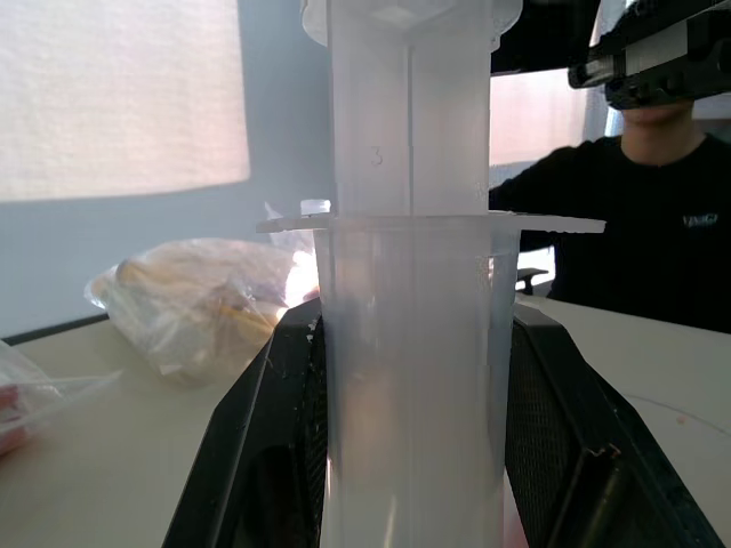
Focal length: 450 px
Find the distance between the surface at (443, 153) and the surface at (339, 22). Report lengths in millimetres. Return JSON. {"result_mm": 29}
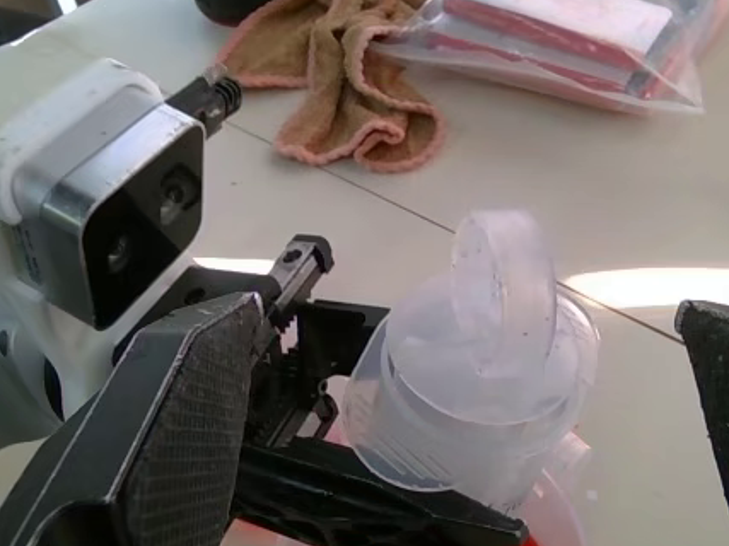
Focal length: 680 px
Find the distance between the syringe located at (473, 388) and the surface at (255, 28). Report lengths in millimetres. Return JSON. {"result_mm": 581}
